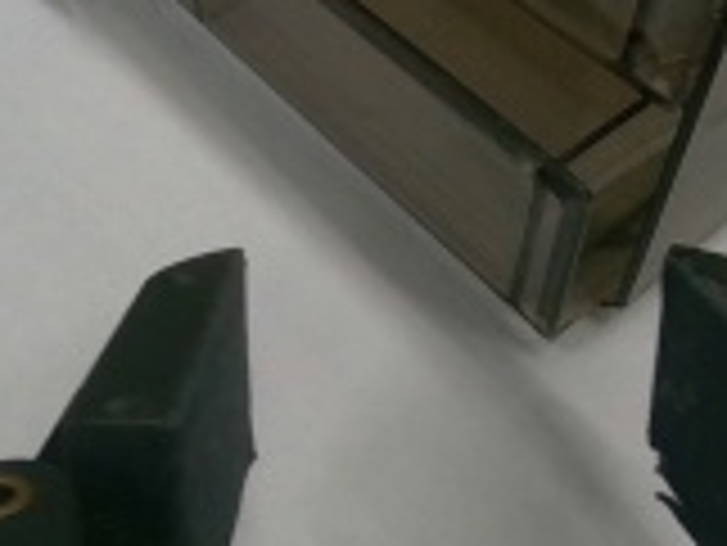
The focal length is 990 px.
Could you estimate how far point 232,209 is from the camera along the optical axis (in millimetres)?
145

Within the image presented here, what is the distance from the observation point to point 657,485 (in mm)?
121

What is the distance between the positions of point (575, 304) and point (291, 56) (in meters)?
0.055

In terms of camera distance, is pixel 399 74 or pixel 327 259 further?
pixel 327 259

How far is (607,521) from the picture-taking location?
118 mm

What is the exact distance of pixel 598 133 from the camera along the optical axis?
0.350ft

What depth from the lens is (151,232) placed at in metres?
0.143

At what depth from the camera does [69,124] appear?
0.508ft

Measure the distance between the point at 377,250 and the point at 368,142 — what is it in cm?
1.5

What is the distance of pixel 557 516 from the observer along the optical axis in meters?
0.118

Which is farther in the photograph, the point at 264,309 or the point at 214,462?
the point at 264,309

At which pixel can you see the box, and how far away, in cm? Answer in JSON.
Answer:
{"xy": [584, 2], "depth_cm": 10.4}

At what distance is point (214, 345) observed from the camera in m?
0.081

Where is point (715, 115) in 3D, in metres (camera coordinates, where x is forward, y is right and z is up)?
(0.104, 0.037, 0.017)

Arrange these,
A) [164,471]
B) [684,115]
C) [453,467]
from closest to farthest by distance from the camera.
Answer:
[164,471], [684,115], [453,467]

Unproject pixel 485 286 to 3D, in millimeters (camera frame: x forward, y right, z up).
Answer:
(137, 17, -2)

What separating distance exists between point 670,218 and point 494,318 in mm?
28
